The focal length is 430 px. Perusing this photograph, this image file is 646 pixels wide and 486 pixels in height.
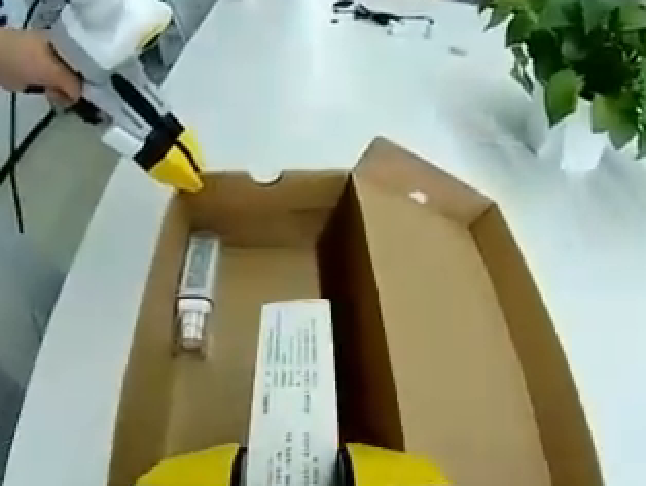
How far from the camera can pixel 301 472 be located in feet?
0.35

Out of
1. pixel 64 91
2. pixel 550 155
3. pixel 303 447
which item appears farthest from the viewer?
pixel 550 155

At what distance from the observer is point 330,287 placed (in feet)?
1.28

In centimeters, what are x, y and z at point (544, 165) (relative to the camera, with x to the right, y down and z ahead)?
(33.9, -11.9, 59.5)

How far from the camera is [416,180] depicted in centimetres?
39.3

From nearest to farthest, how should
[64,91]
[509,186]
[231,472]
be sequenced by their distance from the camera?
[231,472]
[64,91]
[509,186]

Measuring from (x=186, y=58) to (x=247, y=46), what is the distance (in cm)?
14.3

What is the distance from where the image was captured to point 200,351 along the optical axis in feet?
1.08

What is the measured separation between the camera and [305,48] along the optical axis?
0.88 meters

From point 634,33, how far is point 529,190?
0.27m

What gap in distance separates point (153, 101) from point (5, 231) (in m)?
0.18

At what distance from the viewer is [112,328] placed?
1.126ft

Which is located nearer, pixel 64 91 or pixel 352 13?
pixel 64 91

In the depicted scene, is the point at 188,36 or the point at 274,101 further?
the point at 188,36

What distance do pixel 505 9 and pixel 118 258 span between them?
60.8cm

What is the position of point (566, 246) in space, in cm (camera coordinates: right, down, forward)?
(29.5, 0.1, 46.4)

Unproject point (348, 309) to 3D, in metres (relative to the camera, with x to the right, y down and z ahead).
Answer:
(0.021, 0.053, 0.341)

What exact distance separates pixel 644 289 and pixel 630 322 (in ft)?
0.24

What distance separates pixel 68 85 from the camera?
0.27 metres

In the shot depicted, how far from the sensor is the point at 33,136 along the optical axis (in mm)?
2024

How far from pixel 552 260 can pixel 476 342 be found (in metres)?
0.20

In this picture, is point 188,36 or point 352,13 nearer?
point 188,36

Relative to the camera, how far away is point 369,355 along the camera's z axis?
0.920 feet
